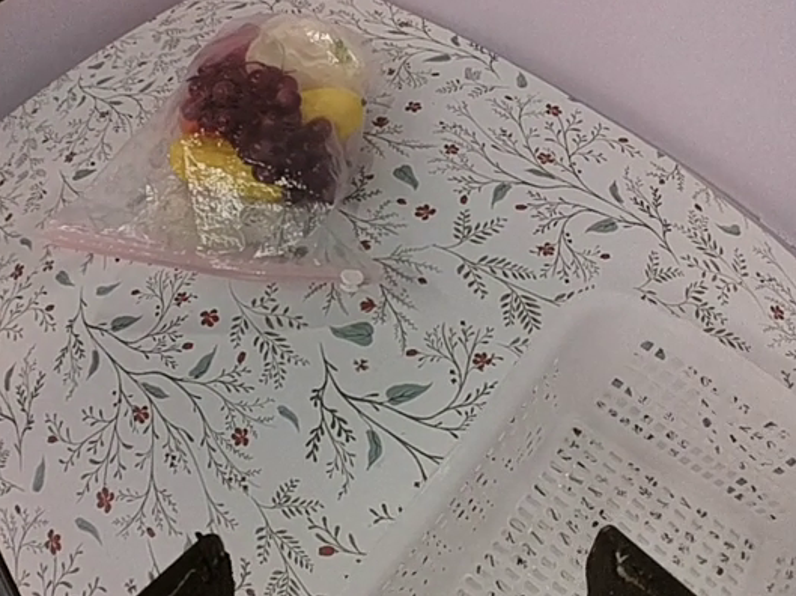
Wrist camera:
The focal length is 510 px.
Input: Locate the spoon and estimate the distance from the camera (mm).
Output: Not visible
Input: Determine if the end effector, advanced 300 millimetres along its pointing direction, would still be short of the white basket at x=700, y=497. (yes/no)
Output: No
